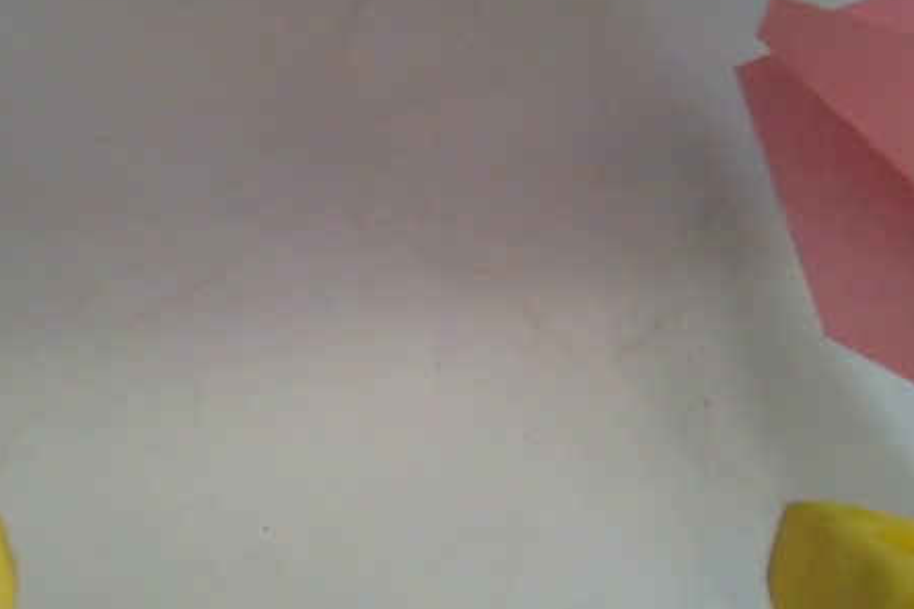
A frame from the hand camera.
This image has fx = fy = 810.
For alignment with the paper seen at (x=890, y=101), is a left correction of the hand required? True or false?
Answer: False
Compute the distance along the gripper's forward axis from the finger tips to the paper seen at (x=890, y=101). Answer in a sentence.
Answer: The axial distance from the jaws to the paper seen at (x=890, y=101) is 16.6 centimetres.
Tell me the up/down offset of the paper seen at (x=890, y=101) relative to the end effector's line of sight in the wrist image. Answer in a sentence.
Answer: The up/down move of the end effector in its own frame that lines it up with the paper seen at (x=890, y=101) is 0.7 centimetres up.
